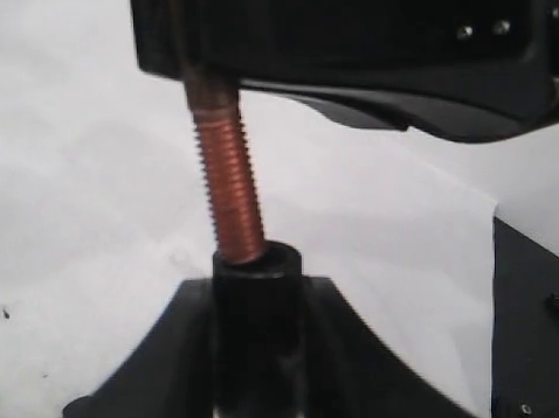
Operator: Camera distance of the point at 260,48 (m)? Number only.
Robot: 0.097
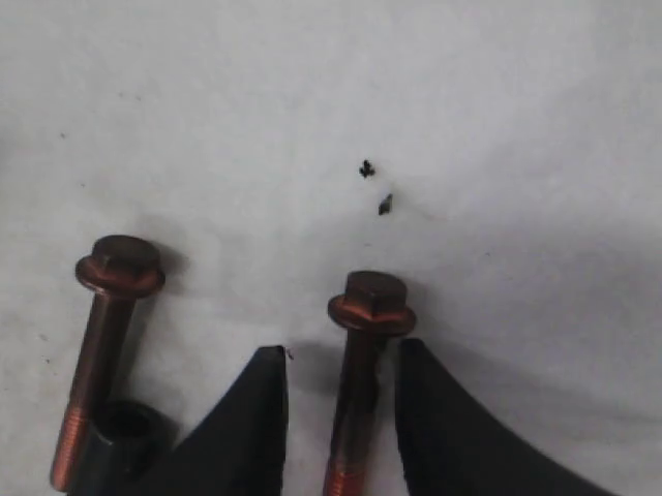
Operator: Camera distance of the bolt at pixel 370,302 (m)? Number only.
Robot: 0.110
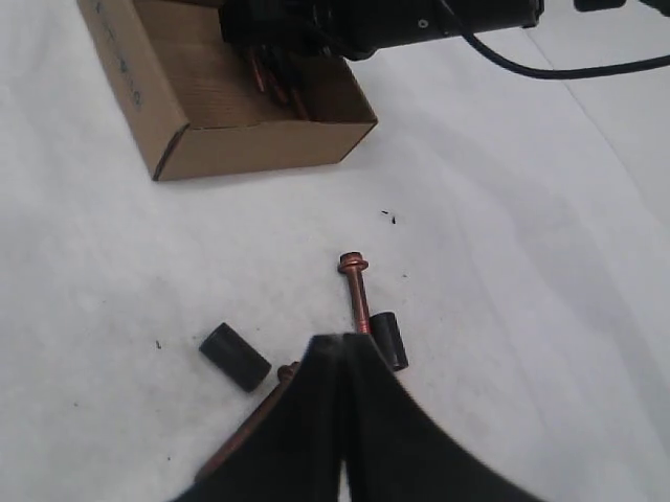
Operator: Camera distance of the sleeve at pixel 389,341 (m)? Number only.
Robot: 0.314
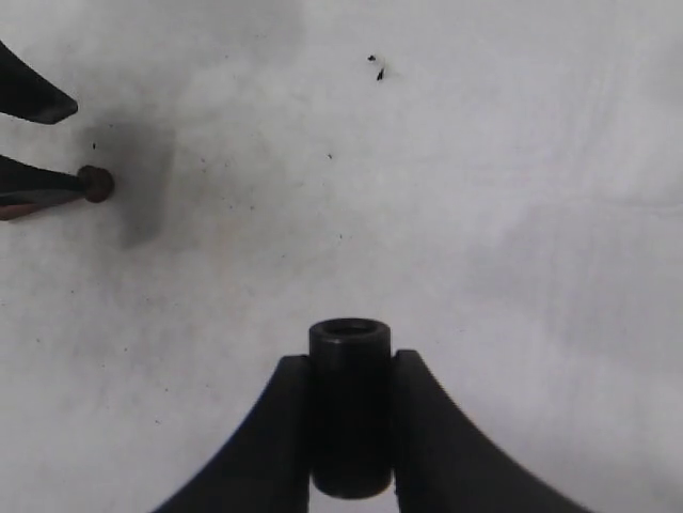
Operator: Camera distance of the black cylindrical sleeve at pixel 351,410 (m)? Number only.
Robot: 0.103
